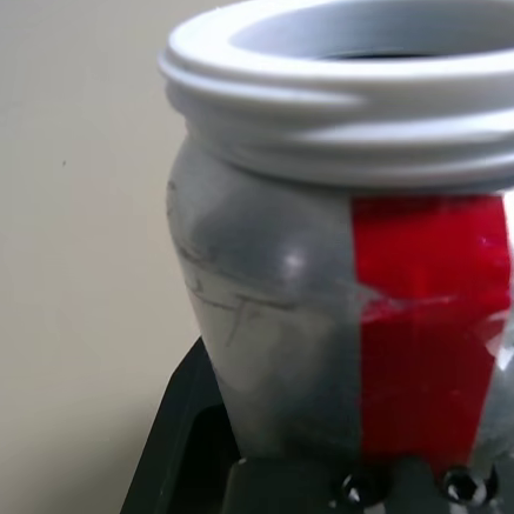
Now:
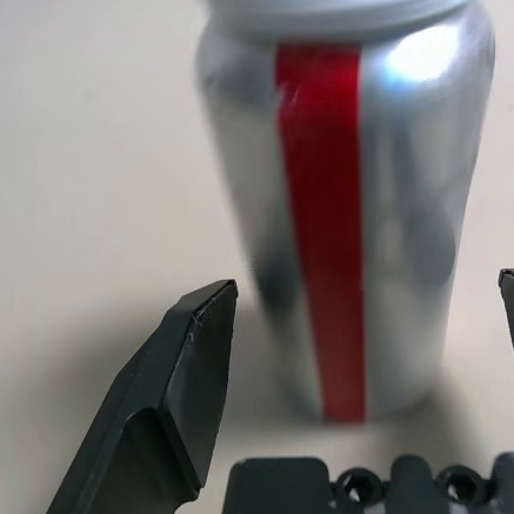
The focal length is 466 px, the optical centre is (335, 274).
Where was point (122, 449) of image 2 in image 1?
on the gripper
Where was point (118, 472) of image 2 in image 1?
on the gripper
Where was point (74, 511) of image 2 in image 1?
on the gripper
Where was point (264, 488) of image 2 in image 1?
on the gripper
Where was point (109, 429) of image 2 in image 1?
on the gripper
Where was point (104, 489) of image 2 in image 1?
on the gripper
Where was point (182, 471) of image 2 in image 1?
on the gripper
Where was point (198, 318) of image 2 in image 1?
on the gripper
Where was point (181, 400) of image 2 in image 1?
on the gripper
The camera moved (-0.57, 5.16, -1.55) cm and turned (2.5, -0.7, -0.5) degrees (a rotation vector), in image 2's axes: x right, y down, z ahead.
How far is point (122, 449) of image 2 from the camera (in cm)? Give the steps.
In image 1: it moves with the camera, so can't triangulate
Estimated depth ≈ 7.4 cm
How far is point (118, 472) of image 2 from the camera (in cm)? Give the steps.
In image 1: it moves with the camera, so can't triangulate
Estimated depth ≈ 7.2 cm
